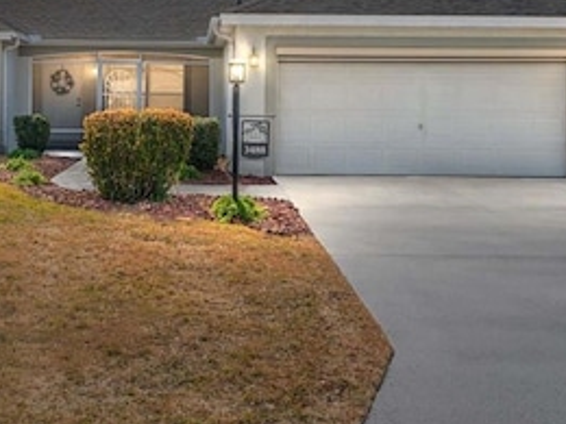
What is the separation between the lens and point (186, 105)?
20432 mm

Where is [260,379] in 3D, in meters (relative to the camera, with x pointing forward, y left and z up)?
(4.23, 0.15, -0.91)

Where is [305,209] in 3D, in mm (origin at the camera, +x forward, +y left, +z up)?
(10127, -273, 51)

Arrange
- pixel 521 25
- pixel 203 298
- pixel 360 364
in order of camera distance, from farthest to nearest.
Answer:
pixel 521 25 → pixel 203 298 → pixel 360 364

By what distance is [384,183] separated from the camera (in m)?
12.8

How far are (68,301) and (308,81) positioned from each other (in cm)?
880

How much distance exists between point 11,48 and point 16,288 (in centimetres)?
1193

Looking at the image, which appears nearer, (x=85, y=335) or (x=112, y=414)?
(x=112, y=414)

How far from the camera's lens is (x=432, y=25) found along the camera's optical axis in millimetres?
13141

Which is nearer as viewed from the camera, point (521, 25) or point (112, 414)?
point (112, 414)

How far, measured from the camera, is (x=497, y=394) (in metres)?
4.35

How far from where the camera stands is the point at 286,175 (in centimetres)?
1350

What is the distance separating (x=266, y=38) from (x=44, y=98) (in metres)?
9.35

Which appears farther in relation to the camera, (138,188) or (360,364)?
(138,188)

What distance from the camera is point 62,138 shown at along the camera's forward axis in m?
19.1

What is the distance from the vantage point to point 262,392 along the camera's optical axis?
13.3 feet

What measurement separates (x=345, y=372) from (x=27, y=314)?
2.23 m

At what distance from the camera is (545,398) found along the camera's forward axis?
433 centimetres

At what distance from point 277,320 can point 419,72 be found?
937 cm

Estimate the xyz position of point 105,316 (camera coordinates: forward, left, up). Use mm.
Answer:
(5127, 1246, -725)

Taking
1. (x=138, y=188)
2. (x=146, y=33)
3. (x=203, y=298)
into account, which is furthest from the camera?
(x=146, y=33)

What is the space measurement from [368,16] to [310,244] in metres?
6.39

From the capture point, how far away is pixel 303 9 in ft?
42.5
